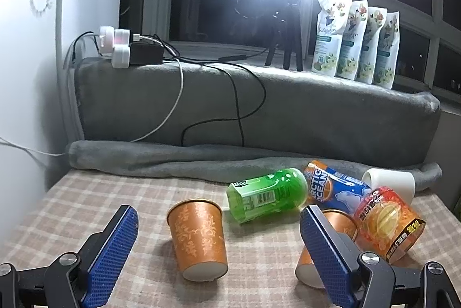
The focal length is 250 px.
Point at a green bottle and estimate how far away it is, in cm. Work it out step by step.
Location: (281, 191)
Endpoints: (262, 176), (272, 212)
Size in pixels = √((272 − 262)² + (212 − 176)²) = 37 px
Actual size ≈ 5.7 cm
Depth = focal length × actual size ÷ size in pixels = 250 × 5.7 ÷ 37 = 38.5 cm
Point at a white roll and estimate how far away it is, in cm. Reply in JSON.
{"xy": [402, 182], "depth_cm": 35.4}
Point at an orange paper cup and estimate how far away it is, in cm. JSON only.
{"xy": [193, 220], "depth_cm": 27.4}
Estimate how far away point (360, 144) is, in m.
0.467
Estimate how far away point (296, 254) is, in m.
0.305
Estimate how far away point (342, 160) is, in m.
0.453
